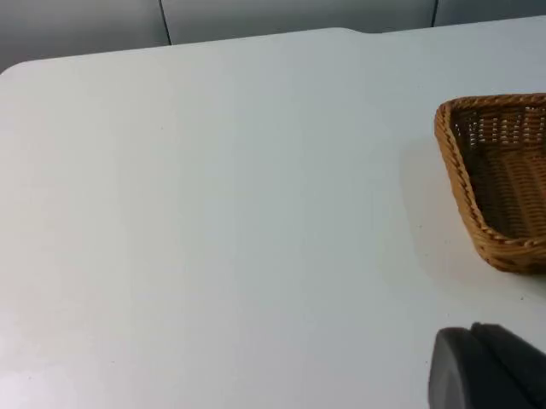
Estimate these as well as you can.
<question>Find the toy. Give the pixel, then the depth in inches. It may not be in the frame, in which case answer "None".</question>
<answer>None</answer>
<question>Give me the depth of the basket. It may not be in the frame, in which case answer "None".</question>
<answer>20.6 inches</answer>
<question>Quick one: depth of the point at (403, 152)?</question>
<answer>22.6 inches</answer>
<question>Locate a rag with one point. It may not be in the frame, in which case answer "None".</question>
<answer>None</answer>
